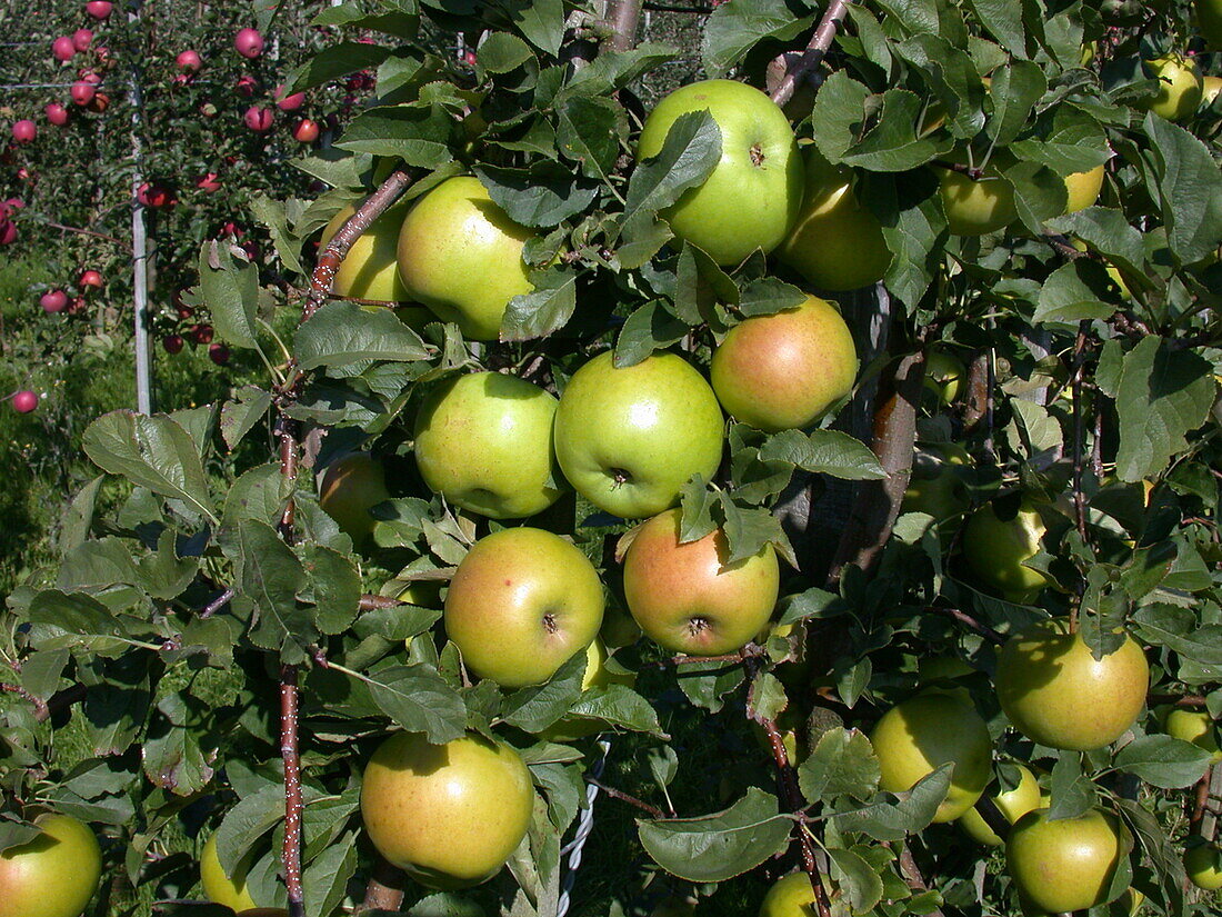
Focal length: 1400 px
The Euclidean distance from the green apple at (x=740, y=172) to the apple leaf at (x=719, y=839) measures 12 inches.
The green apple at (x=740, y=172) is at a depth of 25 inches.
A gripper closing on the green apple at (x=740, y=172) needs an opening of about 3 inches.
